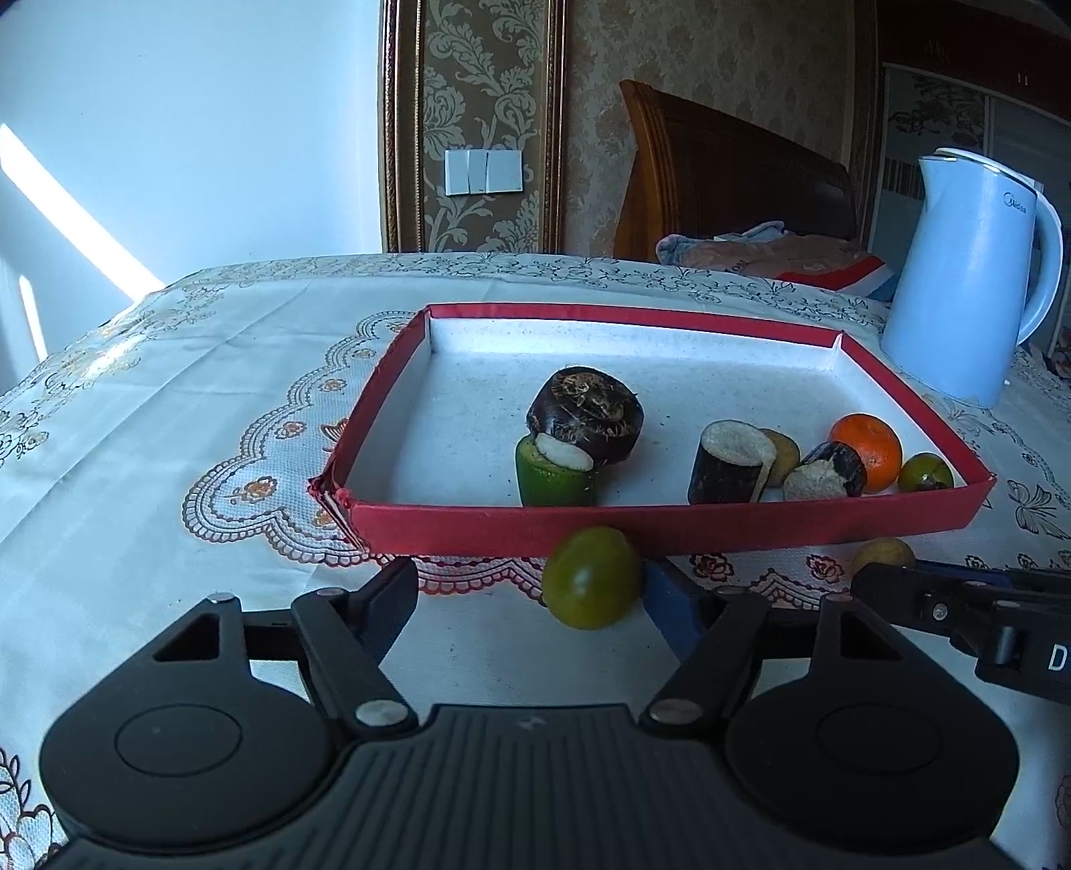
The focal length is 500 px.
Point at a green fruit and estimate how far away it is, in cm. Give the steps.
Location: (589, 576)
Endpoints: (592, 527), (592, 630)
Apparent size = 630 − 527 = 103 px
Actual size ≈ 3.2 cm
Depth = focal length × actual size / apparent size = 500 × 3.2 / 103 = 15.5 cm
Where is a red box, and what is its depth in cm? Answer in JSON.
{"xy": [669, 525], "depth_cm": 17.0}
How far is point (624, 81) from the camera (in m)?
0.99
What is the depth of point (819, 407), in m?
0.29
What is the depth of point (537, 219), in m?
1.00
